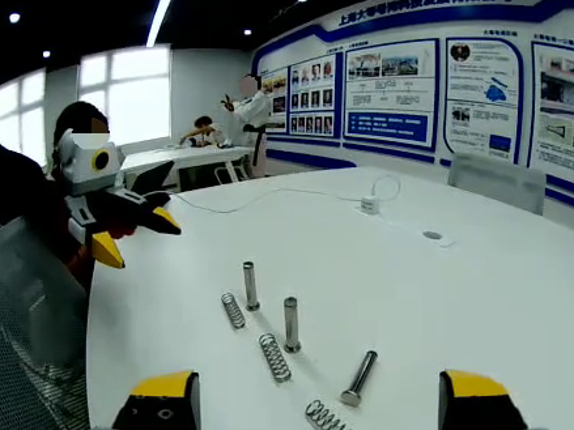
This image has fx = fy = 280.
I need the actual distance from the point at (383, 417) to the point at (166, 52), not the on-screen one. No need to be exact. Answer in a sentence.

The point at (383, 417) and the point at (166, 52) are 4.96 metres apart.

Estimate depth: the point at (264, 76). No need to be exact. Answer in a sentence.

The distance between the camera and the point at (264, 76) comes out to 4.18 metres.

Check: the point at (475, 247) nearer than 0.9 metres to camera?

yes

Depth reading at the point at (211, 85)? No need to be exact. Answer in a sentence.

Measured from the camera, the point at (211, 85) is 4.25 metres away.

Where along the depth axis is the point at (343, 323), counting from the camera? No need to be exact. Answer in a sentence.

The z-distance from the camera to the point at (343, 323) is 0.28 metres.

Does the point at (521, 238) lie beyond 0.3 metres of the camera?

yes

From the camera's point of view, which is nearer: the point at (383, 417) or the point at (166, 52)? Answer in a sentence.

Comparing the point at (383, 417) and the point at (166, 52), the smaller distance from the camera belongs to the point at (383, 417).

